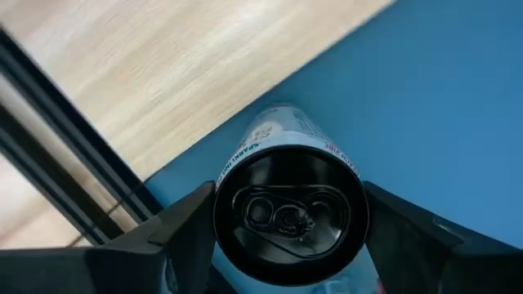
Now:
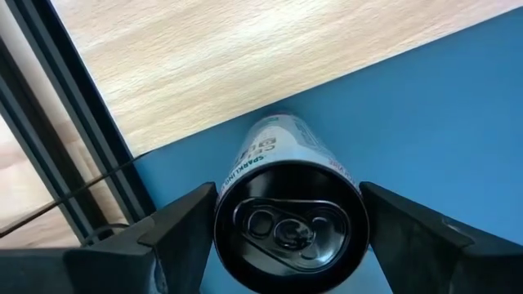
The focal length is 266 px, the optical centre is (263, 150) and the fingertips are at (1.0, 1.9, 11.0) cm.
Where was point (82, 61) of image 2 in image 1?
[75, 106]
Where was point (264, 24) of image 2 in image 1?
[232, 25]
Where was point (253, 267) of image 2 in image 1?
[255, 253]
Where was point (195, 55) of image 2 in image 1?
[173, 75]
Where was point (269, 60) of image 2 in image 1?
[242, 61]
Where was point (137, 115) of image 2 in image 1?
[136, 142]
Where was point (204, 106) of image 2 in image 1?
[194, 118]
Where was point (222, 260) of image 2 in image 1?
[223, 249]
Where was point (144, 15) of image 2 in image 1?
[117, 50]
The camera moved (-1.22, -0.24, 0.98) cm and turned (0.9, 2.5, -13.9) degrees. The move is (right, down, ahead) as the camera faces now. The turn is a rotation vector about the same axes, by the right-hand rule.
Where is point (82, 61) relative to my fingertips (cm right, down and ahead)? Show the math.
Match in image 1: (75, 106)
Lens distortion: small
Without the rotation = (75, 106) rotated by (-0.9, -2.5, 13.9) degrees = (74, 62)
Parallax in x = 74 − 82 = -8 px, too small to triangulate
Depth ≈ 17.0 cm
Right of the camera ≈ -11.8 cm
Down from the camera ≈ -5.7 cm
From the fingertips = (right, down, depth) − fingertips = (-11.8, -5.7, 17.0) − (1.0, 1.9, 11.0) = (-12.8, -7.6, 6.0) cm
Between the fingers? no
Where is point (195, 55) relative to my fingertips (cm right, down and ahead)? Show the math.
Match in image 1: (173, 75)
Lens distortion: small
Without the rotation = (173, 75) rotated by (-0.9, -2.5, 13.9) degrees = (181, 57)
Parallax in x = 181 − 195 = -14 px
Pixels from centre = 181 − 263 = -82 px
Depth = (focal length × move right − pixels from centre × move ahead) / parallax = (266 × (-1.22) − (-82) × 0.98) / (-14) = (-324.52 − (-80.36)) / (-14) = -244.16 / (-14) = 17.4 cm
Right of the camera = (x − centre x) × depth / focal length = (195 − 263) × 17.4 / 266 = -4.4 cm
Down from the camera = (y − centre y) × depth / focal length = (55 − 150) × 17.4 / 266 = -6.2 cm
From the fingertips = (right, down, depth) − fingertips = (-4.4, -6.2, 17.4) − (1.0, 1.9, 11.0) = (-5.4, -8.1, 6.4) cm
Between the fingers? no
